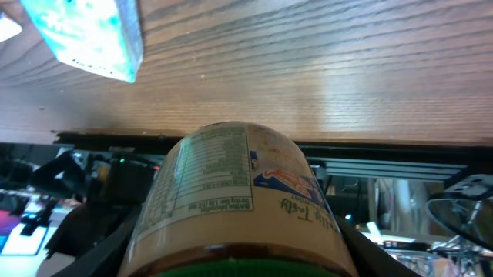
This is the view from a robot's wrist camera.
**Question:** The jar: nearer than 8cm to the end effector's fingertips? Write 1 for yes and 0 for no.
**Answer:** 1

